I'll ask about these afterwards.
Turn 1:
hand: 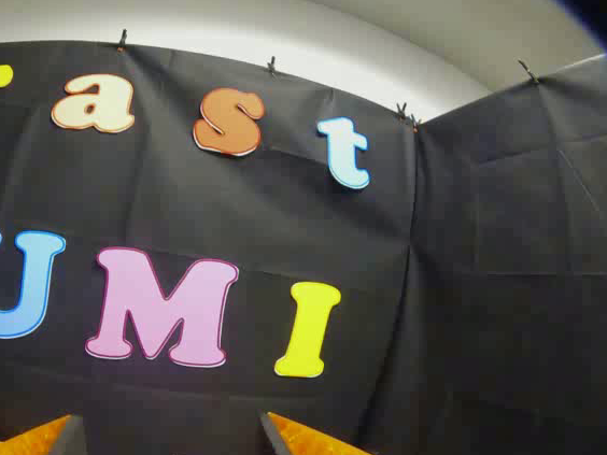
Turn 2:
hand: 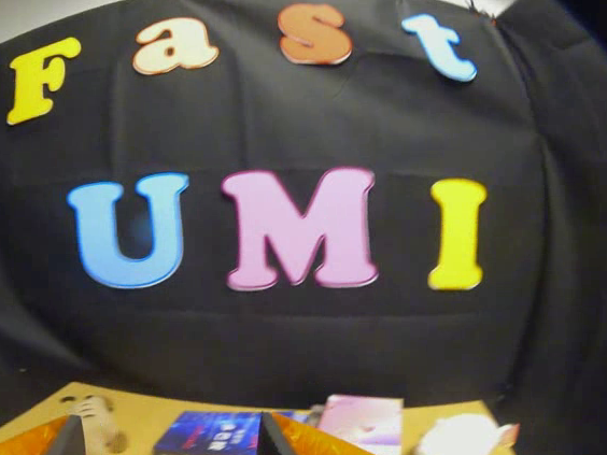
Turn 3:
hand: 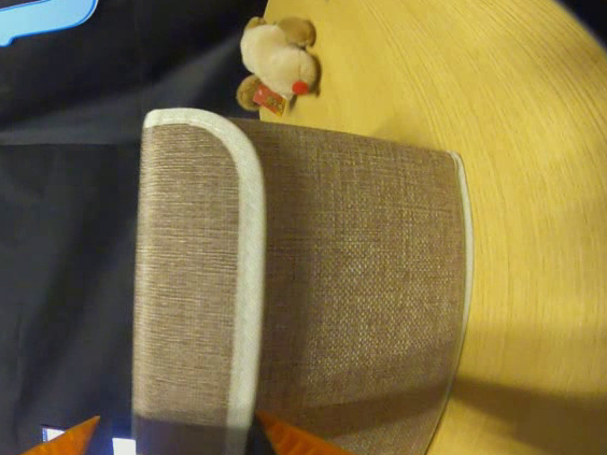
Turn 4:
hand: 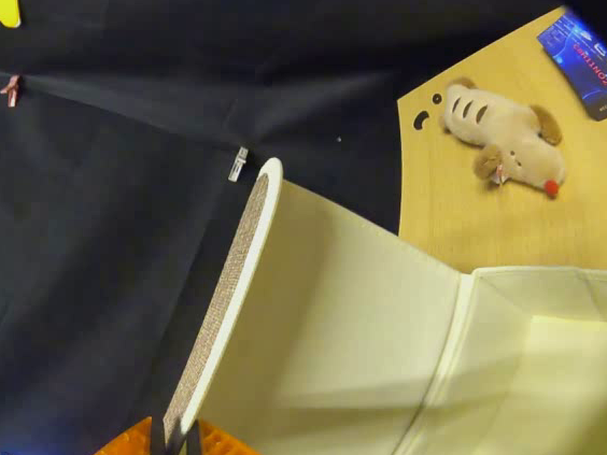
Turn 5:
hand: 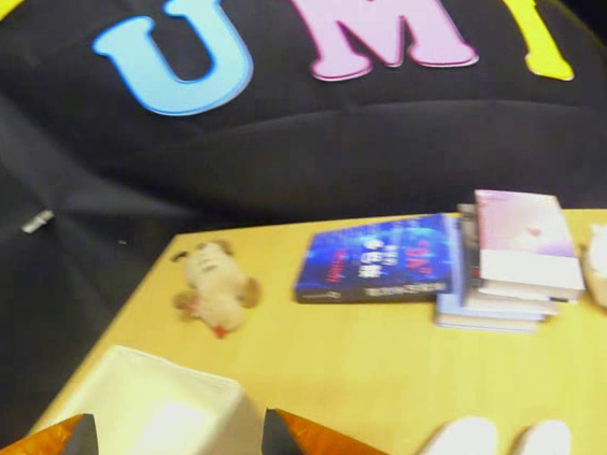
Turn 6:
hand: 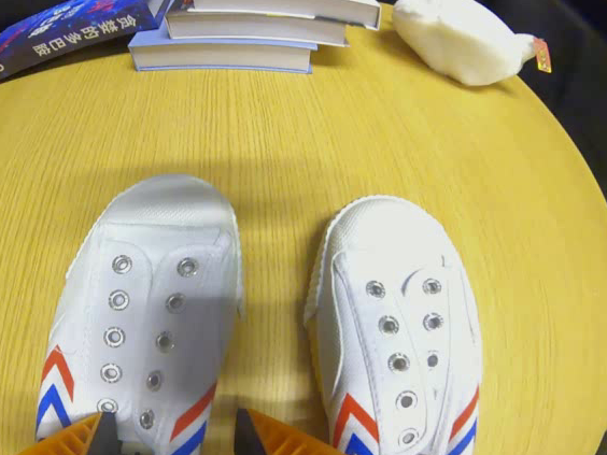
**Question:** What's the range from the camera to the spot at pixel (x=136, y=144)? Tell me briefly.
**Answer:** 23.4 centimetres.

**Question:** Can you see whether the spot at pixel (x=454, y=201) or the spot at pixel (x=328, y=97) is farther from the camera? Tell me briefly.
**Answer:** The spot at pixel (x=328, y=97), by depth.

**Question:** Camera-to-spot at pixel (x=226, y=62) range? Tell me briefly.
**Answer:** Looks like 28.9 centimetres.

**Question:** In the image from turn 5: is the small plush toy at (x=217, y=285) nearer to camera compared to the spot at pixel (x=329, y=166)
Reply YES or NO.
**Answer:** YES

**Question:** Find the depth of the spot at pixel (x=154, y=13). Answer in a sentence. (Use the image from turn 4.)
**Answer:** The camera is 59.3 centimetres from the spot at pixel (x=154, y=13).

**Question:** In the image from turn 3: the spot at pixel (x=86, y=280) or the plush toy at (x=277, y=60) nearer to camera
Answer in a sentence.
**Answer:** That would be the plush toy at (x=277, y=60).

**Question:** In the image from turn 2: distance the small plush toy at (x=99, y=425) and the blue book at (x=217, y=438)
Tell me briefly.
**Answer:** About 25.1 centimetres apart.

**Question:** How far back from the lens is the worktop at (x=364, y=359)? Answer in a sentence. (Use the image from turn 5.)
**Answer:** It's roughly 46.8 centimetres from the lens.

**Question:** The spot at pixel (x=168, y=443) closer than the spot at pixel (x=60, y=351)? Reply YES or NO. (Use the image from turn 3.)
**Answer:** YES

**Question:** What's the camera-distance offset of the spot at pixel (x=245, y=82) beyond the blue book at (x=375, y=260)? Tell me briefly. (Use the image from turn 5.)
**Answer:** About 10.1 centimetres.

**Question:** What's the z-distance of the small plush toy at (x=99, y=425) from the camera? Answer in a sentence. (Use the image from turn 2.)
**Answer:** Its depth is about 51.1 centimetres.

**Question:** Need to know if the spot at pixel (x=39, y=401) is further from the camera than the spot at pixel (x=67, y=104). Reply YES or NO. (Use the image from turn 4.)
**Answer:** NO

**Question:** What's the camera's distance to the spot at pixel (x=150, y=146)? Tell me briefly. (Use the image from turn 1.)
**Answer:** Around 82.2 centimetres.

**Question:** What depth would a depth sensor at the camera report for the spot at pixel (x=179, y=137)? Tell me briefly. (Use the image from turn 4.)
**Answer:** Roughly 91.6 centimetres.

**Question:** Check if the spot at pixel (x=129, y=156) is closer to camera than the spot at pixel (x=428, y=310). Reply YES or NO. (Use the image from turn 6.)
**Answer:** NO

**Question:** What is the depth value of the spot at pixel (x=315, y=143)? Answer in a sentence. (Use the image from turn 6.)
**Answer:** The camera is 24.9 centimetres from the spot at pixel (x=315, y=143).

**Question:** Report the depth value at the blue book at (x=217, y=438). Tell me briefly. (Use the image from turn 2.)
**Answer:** Around 53.7 centimetres.

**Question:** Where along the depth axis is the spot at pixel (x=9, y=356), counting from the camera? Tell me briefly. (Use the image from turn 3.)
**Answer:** About 75.7 centimetres from the camera.

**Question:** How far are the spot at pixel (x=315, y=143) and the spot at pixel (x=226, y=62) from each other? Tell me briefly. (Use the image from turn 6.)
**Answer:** roughly 13.3 centimetres

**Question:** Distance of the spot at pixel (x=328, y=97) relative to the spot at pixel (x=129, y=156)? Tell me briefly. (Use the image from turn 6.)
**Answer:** Around 17.1 centimetres.

